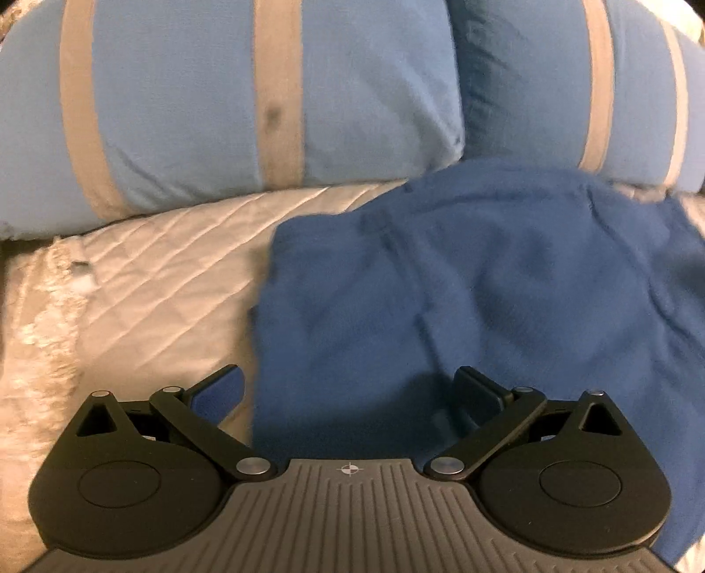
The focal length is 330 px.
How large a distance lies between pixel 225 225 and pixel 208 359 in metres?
0.143

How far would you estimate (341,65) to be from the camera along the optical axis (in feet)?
0.760

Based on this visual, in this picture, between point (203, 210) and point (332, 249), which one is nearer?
point (332, 249)

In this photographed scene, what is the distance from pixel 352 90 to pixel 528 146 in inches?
8.20

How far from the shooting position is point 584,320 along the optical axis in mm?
156

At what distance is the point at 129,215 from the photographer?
29.2 centimetres

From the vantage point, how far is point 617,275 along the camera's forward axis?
0.572 feet

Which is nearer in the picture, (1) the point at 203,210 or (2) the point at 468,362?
(2) the point at 468,362

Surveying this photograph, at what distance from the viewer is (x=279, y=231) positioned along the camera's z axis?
0.225 m

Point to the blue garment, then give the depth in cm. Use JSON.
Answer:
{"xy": [463, 300], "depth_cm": 18.1}

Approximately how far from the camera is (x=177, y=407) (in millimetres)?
81

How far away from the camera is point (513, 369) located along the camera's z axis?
0.479 ft

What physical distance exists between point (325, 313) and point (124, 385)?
15.9 cm

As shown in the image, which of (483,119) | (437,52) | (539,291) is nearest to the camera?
(539,291)

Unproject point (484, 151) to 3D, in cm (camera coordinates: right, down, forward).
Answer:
(15.0, -16.0, 31.8)

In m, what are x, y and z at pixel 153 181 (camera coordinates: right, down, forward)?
(-0.191, -0.110, 0.262)

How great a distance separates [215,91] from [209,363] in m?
0.222

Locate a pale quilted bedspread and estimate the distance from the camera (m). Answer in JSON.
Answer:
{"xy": [146, 282], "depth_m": 0.252}

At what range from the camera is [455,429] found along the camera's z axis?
0.127 meters
